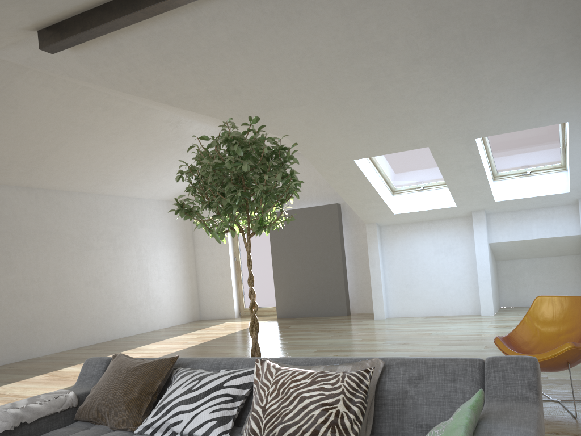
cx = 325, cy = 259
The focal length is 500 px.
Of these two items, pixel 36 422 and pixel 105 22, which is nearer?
pixel 36 422

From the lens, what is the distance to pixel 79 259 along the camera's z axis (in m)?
9.02

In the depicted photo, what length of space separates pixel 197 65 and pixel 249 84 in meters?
0.59

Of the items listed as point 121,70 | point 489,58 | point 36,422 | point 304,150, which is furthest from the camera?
point 304,150

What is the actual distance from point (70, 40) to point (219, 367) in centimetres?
399

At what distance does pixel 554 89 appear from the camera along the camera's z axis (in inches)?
211

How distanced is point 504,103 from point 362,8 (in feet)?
6.75

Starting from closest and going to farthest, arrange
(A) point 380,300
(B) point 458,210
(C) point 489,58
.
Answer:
(C) point 489,58
(B) point 458,210
(A) point 380,300

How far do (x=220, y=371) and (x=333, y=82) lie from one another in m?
3.92

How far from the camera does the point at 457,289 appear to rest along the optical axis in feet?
28.0

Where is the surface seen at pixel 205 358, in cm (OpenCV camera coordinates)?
(-64, 53, 268)

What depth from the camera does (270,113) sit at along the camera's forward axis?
6.10 metres

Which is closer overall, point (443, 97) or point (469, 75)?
point (469, 75)

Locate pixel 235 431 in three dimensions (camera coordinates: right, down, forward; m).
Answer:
(-0.41, 0.78, 2.30)

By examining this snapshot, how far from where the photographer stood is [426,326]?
7.62 metres

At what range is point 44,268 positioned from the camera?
8385mm

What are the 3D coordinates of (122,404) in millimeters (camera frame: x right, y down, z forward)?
(-999, 713, 2483)

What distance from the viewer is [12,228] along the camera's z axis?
7.94m

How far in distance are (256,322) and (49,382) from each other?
4.20 m

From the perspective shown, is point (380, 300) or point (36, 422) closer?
point (36, 422)

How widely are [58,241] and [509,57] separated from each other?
24.9 feet

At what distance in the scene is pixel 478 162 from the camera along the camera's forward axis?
6808mm

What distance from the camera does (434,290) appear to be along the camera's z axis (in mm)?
8711
